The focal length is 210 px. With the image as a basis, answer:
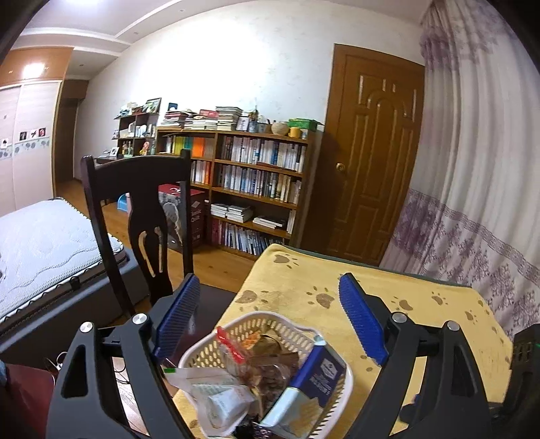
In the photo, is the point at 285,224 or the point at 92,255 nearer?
the point at 92,255

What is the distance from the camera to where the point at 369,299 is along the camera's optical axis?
3.35 inches

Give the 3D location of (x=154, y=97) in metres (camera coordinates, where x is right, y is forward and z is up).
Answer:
(-1.459, 2.034, 1.602)

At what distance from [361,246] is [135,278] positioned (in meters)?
1.796

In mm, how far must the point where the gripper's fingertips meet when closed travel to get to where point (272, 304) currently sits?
252

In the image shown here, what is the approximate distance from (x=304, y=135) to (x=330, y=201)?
0.606m

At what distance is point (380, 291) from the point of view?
1.454 feet

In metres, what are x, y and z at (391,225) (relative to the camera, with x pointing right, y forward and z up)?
(1.086, 1.598, -0.037)

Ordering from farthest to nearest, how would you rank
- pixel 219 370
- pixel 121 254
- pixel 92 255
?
pixel 121 254 > pixel 92 255 > pixel 219 370

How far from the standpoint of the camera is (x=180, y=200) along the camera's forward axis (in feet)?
2.364

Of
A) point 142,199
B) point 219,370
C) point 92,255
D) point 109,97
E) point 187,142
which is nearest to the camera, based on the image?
point 219,370

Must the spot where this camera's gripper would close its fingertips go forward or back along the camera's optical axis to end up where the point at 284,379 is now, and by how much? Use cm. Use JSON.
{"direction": "forward", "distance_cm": 3.3}

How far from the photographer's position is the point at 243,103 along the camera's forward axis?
171.8cm

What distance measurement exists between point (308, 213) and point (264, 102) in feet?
3.575

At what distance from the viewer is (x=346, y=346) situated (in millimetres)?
290

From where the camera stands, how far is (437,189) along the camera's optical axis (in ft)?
3.443

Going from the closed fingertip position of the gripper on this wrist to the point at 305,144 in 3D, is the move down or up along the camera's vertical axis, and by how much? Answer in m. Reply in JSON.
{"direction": "up", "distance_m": 0.617}

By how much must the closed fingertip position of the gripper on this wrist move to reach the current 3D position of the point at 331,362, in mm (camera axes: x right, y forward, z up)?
(72, 56, -123)

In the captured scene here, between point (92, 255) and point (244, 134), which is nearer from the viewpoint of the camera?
point (92, 255)

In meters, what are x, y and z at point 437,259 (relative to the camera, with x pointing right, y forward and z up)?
(1.018, 0.922, -0.230)

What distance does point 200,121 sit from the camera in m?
1.674

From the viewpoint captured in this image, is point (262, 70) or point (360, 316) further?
point (262, 70)

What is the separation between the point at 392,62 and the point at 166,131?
2.294 m

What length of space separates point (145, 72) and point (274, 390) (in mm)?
3422

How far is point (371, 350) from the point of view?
0.218ft

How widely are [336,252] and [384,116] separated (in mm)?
1301

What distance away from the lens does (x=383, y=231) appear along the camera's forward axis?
1.637 metres
